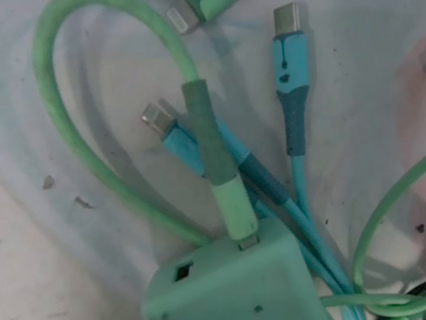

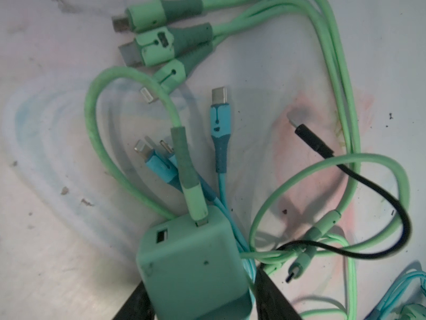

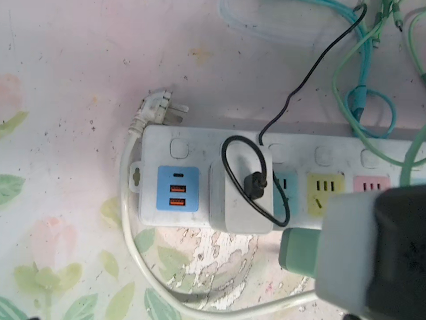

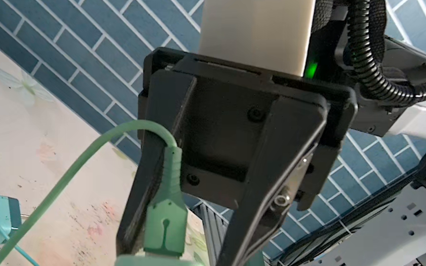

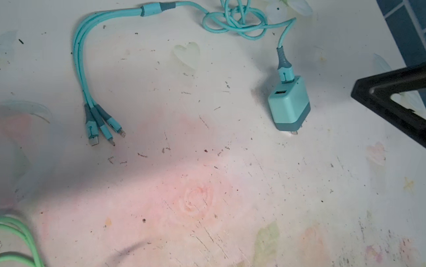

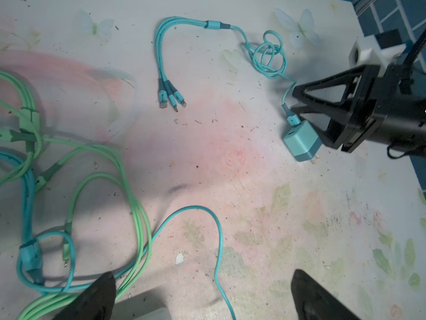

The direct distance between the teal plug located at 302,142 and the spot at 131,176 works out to 9.5 inches.
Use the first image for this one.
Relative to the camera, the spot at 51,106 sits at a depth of 3.4 inches.
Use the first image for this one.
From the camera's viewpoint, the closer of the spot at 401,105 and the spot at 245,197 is the spot at 245,197.
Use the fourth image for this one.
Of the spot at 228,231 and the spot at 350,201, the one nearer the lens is the spot at 228,231.
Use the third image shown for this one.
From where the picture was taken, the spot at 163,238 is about 10.4 inches away.
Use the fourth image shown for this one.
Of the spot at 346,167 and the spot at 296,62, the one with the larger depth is the spot at 346,167.
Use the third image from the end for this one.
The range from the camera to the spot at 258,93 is 5.4 inches.
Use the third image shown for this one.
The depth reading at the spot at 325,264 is 3.4 inches.
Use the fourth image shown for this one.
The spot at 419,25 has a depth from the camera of 25.7 inches.
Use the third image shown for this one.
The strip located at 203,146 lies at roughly 9.9 inches from the camera.
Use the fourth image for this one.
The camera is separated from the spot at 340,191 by 32.5 inches.
